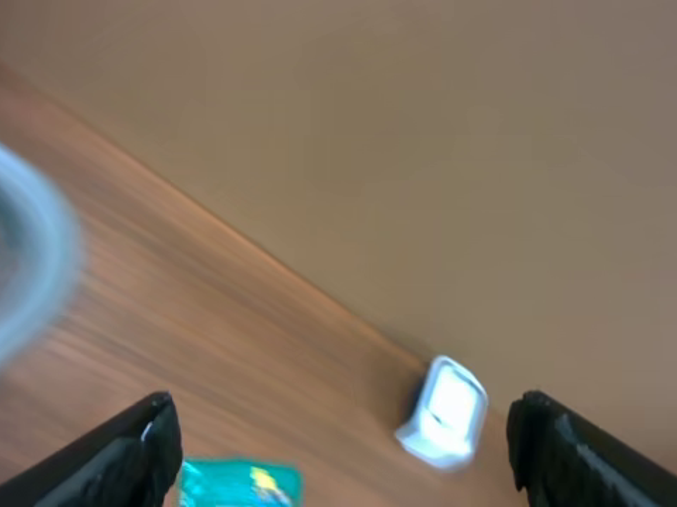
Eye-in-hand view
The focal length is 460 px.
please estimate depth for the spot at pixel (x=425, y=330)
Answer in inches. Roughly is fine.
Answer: ~28 inches
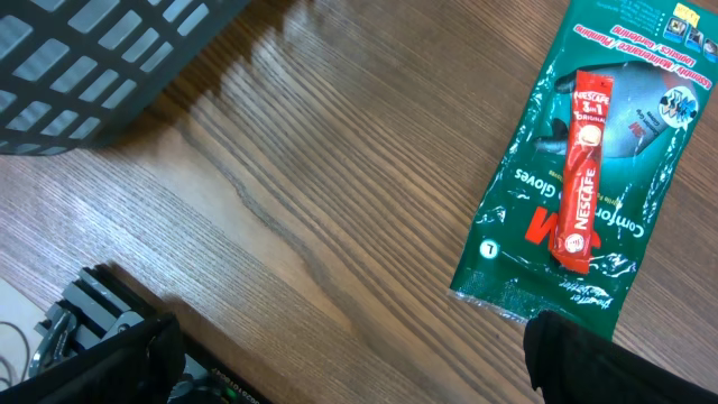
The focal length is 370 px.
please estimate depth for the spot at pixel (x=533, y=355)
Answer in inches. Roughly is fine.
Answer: ~4 inches
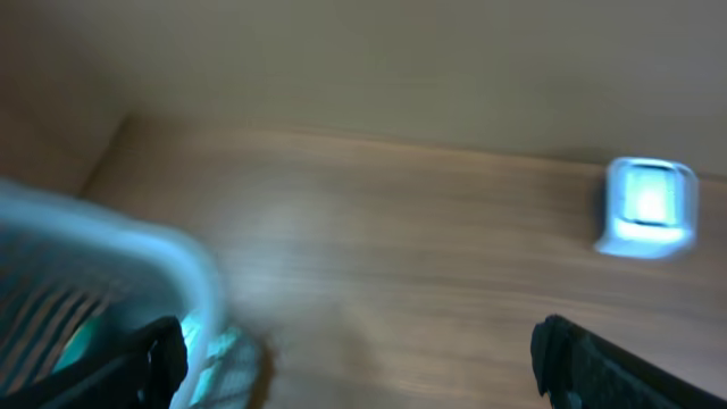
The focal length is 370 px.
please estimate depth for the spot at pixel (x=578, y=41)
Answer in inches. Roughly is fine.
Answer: ~16 inches
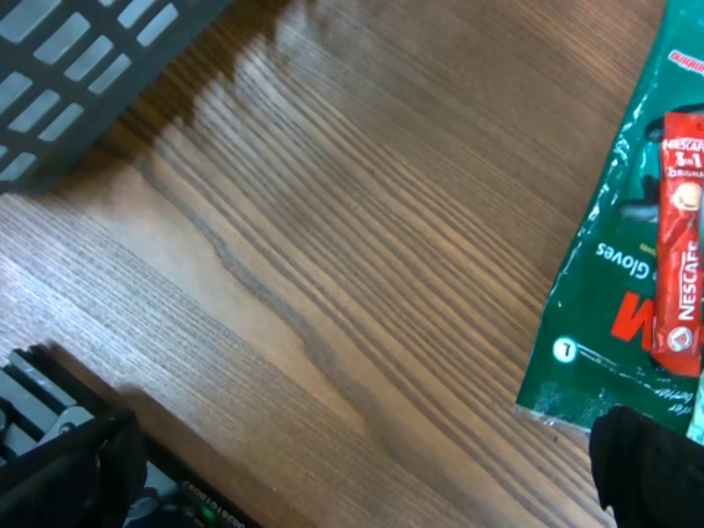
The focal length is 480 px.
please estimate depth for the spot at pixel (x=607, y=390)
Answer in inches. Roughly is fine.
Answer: ~11 inches
